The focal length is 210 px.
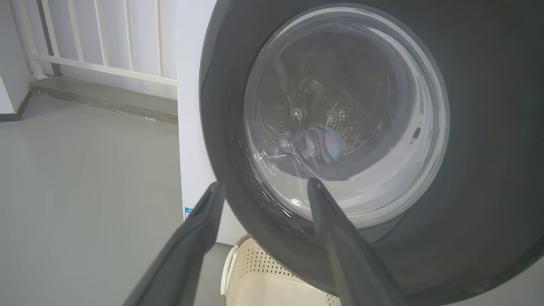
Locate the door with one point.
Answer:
[467, 170]

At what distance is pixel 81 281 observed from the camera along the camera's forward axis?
0.448 meters

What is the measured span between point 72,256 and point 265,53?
66.7 cm

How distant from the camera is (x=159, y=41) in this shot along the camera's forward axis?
1046 millimetres

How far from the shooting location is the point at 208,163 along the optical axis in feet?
1.540

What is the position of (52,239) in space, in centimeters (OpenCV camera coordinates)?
(-57.8, 24.3, 51.3)

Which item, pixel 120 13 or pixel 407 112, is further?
pixel 120 13

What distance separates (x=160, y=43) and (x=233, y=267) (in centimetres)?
111.8

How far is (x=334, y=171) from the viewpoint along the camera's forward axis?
0.475 m

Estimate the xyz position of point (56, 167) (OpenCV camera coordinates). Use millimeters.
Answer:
(-804, 75, 736)

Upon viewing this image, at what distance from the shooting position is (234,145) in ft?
1.327

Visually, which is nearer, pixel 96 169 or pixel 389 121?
pixel 389 121

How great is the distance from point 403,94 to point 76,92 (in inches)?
60.81

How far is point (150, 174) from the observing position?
0.808 m

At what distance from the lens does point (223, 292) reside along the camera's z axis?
0.376m

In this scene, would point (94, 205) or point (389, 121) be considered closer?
point (389, 121)

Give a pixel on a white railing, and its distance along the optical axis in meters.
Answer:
[106, 42], 1.087 meters

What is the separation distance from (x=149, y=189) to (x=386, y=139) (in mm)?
771

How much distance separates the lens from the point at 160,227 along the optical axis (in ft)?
1.994

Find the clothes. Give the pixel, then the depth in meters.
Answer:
(316,142), 0.493 meters
